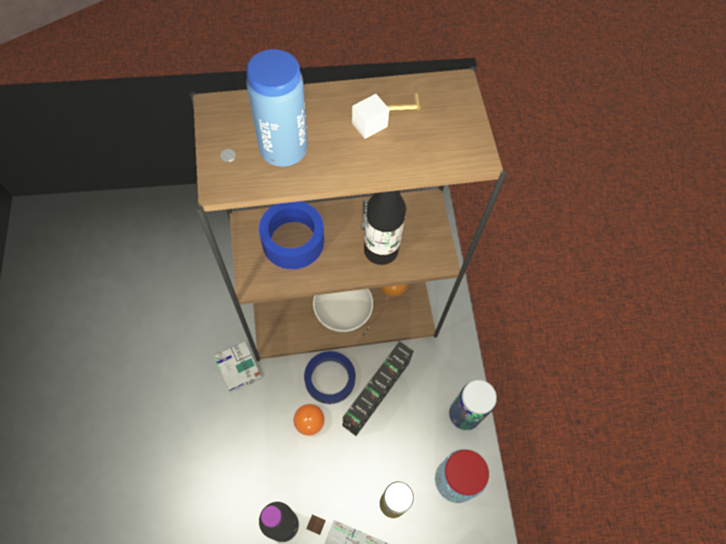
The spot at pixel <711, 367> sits 2.33 m from the camera.
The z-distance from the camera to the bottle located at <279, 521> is 0.97 m.
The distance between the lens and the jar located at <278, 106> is 0.68 m.
